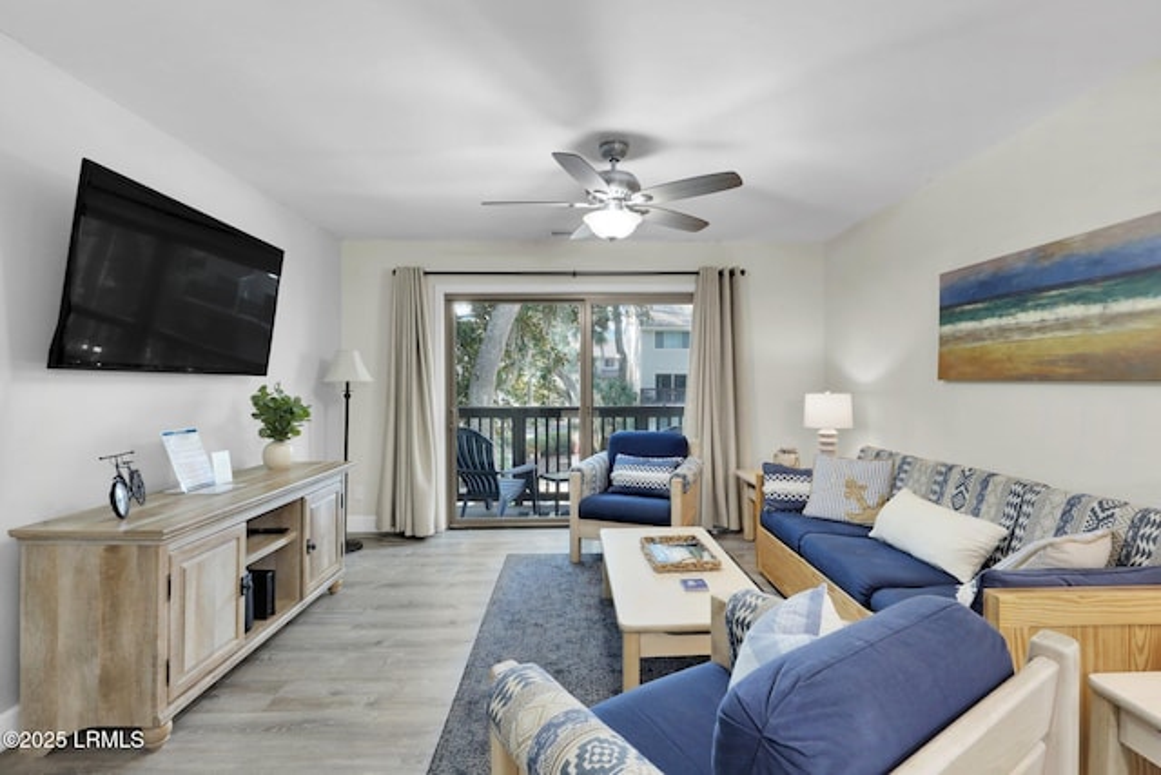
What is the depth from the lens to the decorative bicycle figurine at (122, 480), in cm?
199.8
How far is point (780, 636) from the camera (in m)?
1.134
